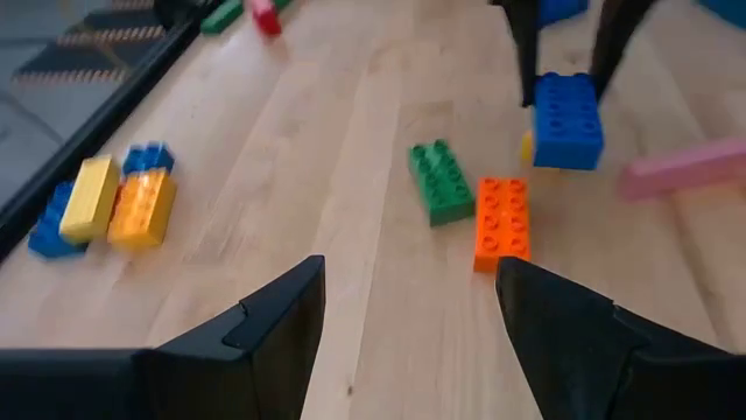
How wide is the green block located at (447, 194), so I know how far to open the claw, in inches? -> Roughly 1.2 in.
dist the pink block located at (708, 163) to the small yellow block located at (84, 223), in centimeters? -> About 42.0 cm, straight-line.
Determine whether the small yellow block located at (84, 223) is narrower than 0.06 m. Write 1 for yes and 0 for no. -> 1
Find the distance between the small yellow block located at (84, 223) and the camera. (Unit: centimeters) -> Close to 26.2 cm.
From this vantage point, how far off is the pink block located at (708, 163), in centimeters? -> 24.0 cm, roughly.
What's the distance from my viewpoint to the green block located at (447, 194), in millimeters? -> 257 mm from the camera.
